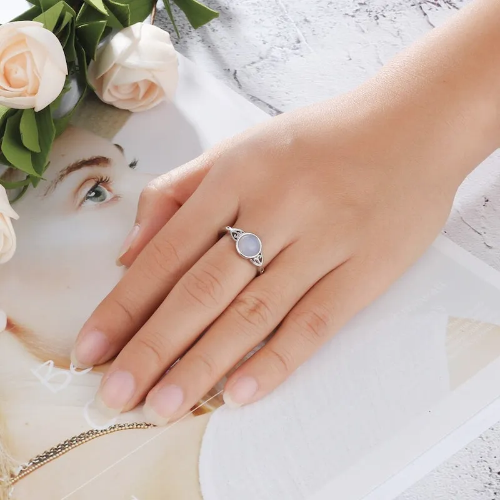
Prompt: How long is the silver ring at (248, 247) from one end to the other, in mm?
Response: 20 millimeters.

